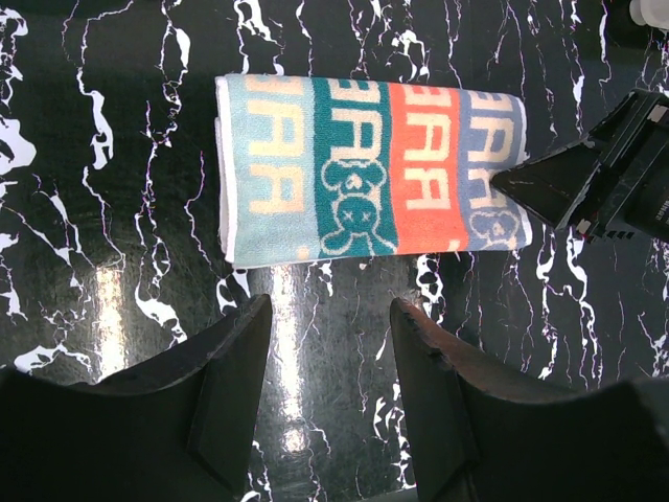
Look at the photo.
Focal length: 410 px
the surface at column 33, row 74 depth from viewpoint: 26.0 cm.
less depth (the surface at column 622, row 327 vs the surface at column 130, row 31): The surface at column 130, row 31.
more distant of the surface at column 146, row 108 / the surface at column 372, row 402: The surface at column 372, row 402.
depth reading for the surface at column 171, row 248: 28.8 cm.
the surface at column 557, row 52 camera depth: 39.3 cm.
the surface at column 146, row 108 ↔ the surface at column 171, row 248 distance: 9.9 cm.
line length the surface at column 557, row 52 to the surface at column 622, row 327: 29.0 cm.
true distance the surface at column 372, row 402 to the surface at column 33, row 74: 33.7 cm.
